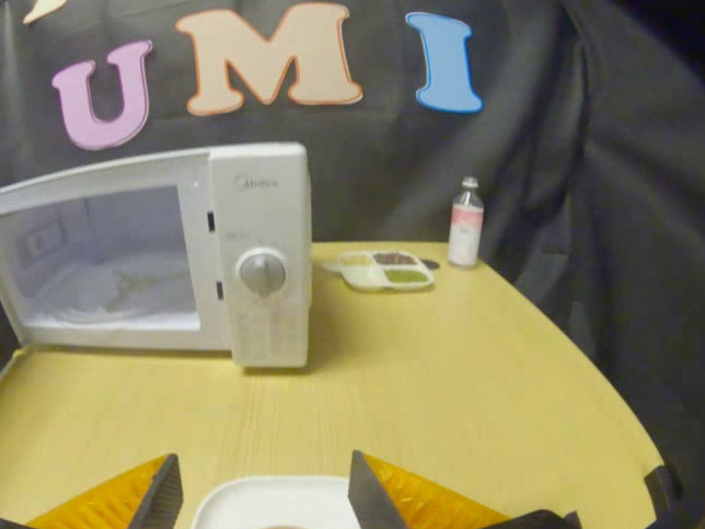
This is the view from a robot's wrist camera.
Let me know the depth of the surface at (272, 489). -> 0.21 meters
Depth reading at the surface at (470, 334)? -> 0.46 meters
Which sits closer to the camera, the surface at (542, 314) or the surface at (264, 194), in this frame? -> the surface at (264, 194)
